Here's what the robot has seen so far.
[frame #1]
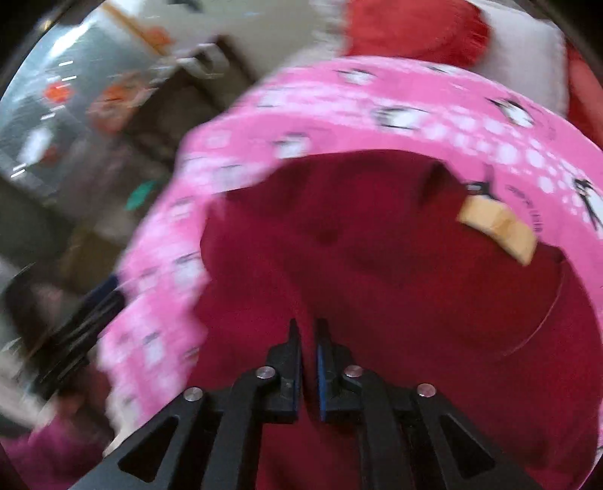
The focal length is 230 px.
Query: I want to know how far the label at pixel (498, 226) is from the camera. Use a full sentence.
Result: The scene depth at the label at pixel (498, 226) is 85 mm.
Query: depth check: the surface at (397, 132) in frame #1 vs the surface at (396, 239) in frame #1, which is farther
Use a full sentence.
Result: Of the surface at (397, 132) in frame #1 and the surface at (396, 239) in frame #1, the one with the larger depth is the surface at (397, 132) in frame #1.
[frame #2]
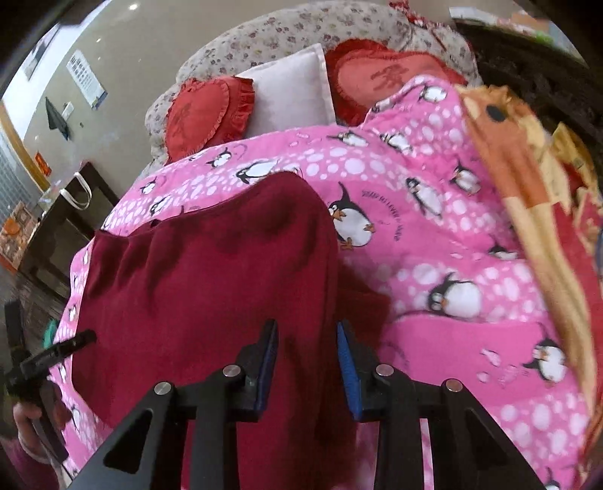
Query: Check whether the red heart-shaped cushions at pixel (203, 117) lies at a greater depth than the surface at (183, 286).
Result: yes
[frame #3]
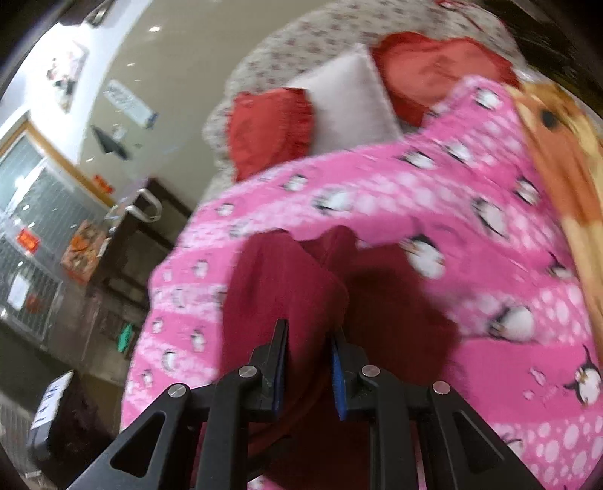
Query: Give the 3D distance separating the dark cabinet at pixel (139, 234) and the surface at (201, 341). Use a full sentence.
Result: Measured in 3D, the distance from the dark cabinet at pixel (139, 234) to the surface at (201, 341) is 2519 mm.
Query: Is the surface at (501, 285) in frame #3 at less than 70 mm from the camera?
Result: no
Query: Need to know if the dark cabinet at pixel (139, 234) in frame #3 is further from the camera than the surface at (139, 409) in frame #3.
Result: yes
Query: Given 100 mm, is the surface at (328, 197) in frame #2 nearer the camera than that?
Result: no
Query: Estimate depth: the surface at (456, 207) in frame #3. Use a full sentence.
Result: Seen from the camera, the surface at (456, 207) in frame #3 lies at a depth of 182 mm.
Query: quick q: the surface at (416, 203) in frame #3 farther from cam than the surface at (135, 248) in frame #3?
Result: no
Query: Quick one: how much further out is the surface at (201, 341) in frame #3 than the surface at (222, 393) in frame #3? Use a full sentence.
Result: The camera's distance to the surface at (201, 341) in frame #3 is greater than its distance to the surface at (222, 393) in frame #3 by 311 mm.
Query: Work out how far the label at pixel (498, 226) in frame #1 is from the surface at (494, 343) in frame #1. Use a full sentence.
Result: The surface at (494, 343) in frame #1 lies at a distance from the label at pixel (498, 226) in frame #1 of about 61 mm.
